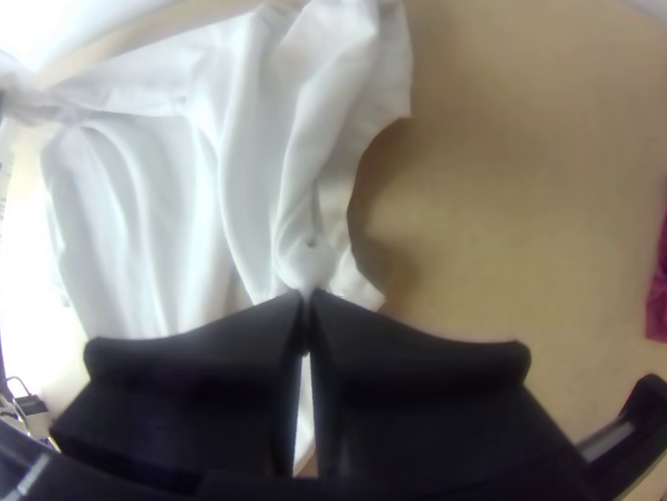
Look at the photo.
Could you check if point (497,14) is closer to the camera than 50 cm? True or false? True
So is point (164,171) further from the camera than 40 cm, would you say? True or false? False
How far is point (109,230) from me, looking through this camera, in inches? 10 in
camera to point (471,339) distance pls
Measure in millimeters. 197 mm
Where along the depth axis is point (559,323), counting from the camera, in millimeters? 180 mm
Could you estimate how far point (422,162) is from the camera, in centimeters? 21 cm
